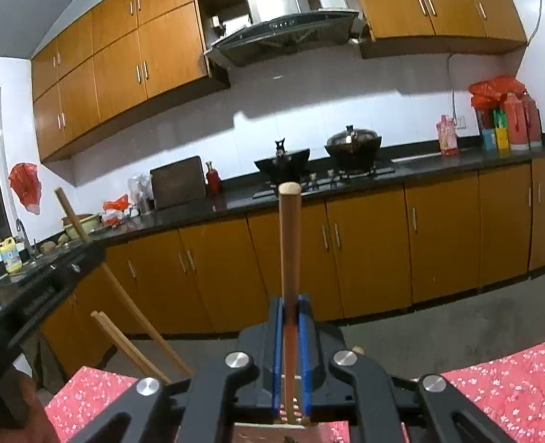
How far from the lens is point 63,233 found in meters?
1.949

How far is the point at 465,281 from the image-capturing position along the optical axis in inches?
50.75

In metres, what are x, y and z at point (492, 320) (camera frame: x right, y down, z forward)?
(1.106, 0.492, 1.085)

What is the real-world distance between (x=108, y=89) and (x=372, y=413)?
80.83 inches

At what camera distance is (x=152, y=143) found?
196.8 centimetres

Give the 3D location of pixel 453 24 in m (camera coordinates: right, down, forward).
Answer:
(0.998, -1.139, 1.107)

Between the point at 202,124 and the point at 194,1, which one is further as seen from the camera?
the point at 202,124

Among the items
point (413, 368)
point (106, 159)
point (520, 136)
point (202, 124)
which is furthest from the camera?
point (106, 159)

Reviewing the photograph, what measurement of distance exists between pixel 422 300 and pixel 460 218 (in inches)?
19.09

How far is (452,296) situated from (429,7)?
5.440ft

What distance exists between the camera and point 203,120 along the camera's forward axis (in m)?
1.867

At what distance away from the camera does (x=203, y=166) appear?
193.9cm

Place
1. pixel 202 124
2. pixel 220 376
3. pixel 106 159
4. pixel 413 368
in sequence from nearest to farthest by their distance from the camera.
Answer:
pixel 220 376 → pixel 413 368 → pixel 202 124 → pixel 106 159

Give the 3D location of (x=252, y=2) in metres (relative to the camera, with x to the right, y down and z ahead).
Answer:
(-0.139, -1.277, 1.328)

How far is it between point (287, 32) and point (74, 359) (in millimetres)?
2201

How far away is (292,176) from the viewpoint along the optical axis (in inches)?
59.69

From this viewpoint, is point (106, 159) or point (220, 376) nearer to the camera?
point (220, 376)

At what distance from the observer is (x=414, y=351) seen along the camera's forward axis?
3.665 feet

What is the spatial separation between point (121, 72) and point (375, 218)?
1.737 meters

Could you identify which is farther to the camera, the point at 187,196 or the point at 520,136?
the point at 187,196

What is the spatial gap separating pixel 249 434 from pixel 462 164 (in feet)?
4.707

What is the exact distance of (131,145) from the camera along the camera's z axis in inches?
78.84

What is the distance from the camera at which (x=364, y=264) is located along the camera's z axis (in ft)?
4.431
